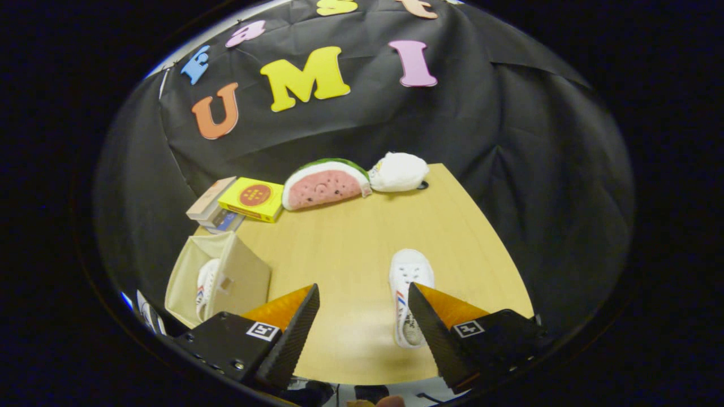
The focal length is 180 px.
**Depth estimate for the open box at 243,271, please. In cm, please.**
Approx. 29.7 cm.

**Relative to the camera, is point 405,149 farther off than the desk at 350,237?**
Yep.

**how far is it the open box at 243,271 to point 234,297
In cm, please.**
Approx. 7.5 cm.

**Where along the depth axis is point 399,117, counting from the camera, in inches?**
Approx. 27.4 in.

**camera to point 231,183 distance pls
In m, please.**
Approx. 0.645 m.

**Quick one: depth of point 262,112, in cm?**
Approx. 62.1 cm.

